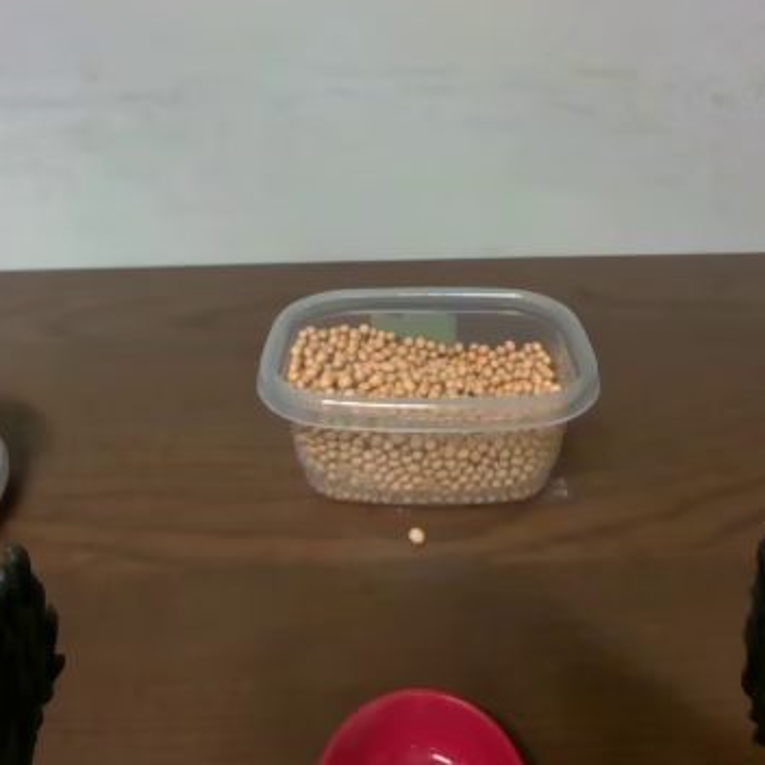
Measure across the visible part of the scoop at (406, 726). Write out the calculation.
Real size: about 4.9 cm
Endpoints: (340, 726), (498, 726)
Size in the image = 498 - 340 = 158 px
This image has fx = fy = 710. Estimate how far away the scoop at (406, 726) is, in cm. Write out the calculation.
Distance from the camera = focal length * real size / size in the image = 710 * 4.9 / 158 = 22.0 cm
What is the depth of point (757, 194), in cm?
60.7
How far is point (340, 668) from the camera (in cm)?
27.5
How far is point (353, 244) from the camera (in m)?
0.614
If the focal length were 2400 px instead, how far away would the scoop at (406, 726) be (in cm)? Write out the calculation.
Distance from the camera = focal length * real size / size in the image = 2400 * 4.9 / 158 = 74.4 cm
